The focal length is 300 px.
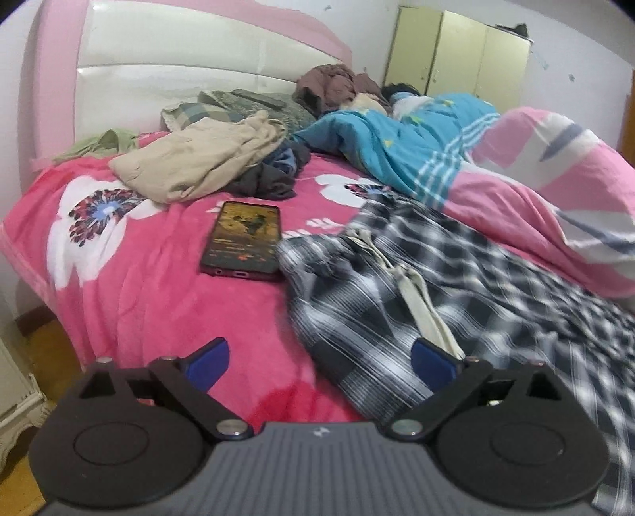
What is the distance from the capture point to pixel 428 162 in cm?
58.9

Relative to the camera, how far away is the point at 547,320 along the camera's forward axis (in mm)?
264

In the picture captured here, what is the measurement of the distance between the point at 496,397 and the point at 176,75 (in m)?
0.912

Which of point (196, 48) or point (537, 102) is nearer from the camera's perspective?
point (196, 48)

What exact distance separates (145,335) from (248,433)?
0.170 meters

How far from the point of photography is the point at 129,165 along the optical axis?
1.203 ft

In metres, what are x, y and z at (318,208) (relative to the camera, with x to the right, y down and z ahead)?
(0.000, -0.094, 0.439)

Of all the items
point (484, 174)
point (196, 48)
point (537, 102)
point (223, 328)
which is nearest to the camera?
point (223, 328)

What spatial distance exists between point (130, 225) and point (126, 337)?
0.467 ft

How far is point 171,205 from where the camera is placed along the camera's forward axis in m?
0.308

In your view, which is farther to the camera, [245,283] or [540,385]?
[245,283]

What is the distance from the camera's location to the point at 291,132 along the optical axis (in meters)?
0.776

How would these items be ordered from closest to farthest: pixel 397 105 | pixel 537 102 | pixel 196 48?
pixel 196 48
pixel 397 105
pixel 537 102

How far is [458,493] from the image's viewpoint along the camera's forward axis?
38mm

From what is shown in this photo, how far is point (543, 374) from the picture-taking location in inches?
2.83

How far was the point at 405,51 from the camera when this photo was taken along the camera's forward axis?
5.679 feet

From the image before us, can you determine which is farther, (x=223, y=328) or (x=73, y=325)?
(x=73, y=325)

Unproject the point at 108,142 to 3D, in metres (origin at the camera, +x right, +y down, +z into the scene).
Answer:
(-0.416, -0.254, 0.435)

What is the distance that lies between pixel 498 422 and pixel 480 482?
21 millimetres

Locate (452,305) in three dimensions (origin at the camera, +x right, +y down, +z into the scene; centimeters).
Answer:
(12.3, 3.2, 25.3)

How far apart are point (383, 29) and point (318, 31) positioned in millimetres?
970

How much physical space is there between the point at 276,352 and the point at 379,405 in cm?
7.7

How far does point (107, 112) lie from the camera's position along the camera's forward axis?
0.495m
